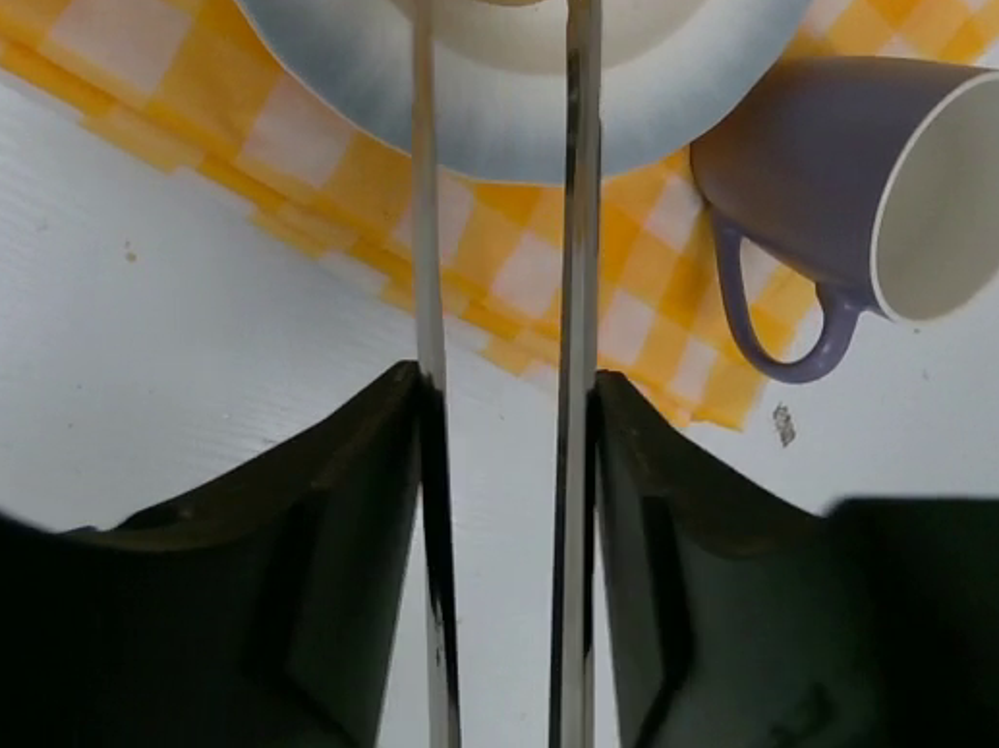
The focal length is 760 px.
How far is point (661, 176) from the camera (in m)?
0.29
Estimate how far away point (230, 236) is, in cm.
23.7
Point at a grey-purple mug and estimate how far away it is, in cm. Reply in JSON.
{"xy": [885, 176], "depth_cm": 21.3}
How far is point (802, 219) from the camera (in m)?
0.24
